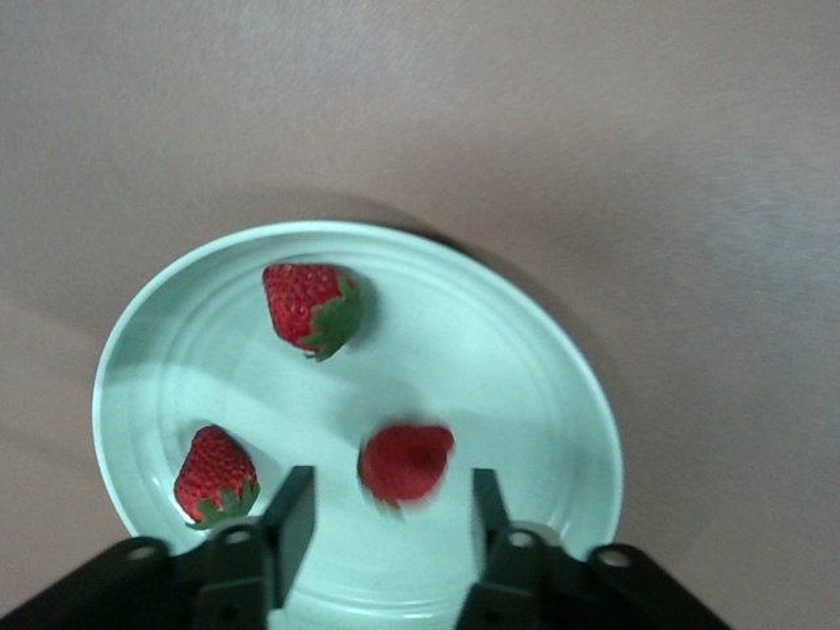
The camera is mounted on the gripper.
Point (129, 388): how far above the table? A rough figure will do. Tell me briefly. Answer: Relative to the table, the height of point (129, 388) is 2 cm.
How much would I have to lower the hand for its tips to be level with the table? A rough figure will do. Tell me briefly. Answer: The tool tip's height over the table is 5 cm.
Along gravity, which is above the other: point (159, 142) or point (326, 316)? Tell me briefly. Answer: Of point (159, 142) and point (326, 316), point (326, 316) is higher.
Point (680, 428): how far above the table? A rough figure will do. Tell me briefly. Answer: Relative to the table, the height of point (680, 428) is 0 cm.
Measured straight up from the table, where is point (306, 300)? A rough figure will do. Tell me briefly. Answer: Measured up from the table, point (306, 300) is at 3 cm.
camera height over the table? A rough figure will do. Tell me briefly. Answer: The lens's height over the table is 18 cm.
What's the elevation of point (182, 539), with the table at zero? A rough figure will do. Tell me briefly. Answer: Relative to the table, the height of point (182, 539) is 2 cm.
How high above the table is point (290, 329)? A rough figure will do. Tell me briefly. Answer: Measured up from the table, point (290, 329) is at 3 cm.
